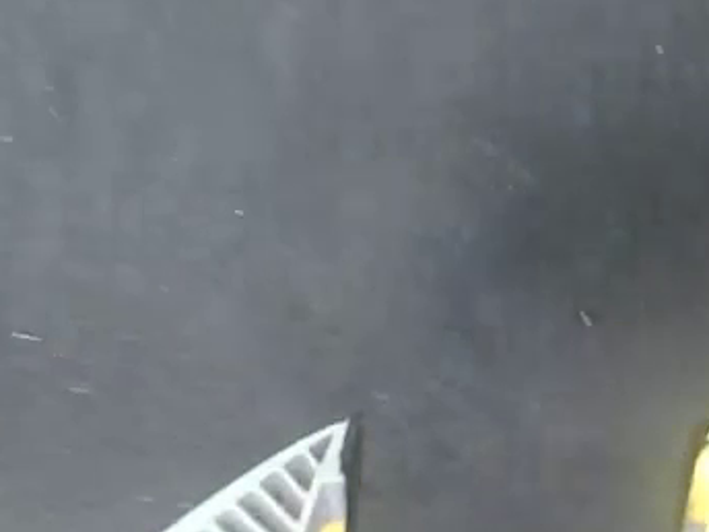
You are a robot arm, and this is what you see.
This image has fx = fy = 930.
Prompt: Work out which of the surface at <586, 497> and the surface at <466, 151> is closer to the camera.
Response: The surface at <466, 151> is closer.

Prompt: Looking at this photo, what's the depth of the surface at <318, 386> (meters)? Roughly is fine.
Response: 0.17 m, roughly.

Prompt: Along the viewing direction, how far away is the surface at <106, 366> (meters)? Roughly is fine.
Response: Roughly 0.17 m from the viewpoint.

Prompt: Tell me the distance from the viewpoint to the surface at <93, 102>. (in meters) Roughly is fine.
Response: Around 0.16 m.

